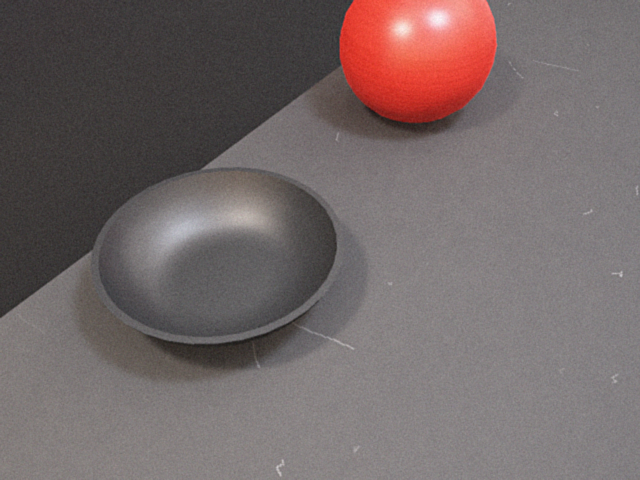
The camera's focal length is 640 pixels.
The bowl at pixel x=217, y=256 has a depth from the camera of 28.6 centimetres.
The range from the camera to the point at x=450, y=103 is 33.6 centimetres.
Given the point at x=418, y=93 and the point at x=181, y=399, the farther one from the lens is the point at x=418, y=93.
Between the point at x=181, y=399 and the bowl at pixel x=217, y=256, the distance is 7.1 centimetres.
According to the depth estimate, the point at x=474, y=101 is 38.5 centimetres from the camera.
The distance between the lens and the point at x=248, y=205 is 29.9 centimetres.
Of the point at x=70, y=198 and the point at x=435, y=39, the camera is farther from the point at x=70, y=198.
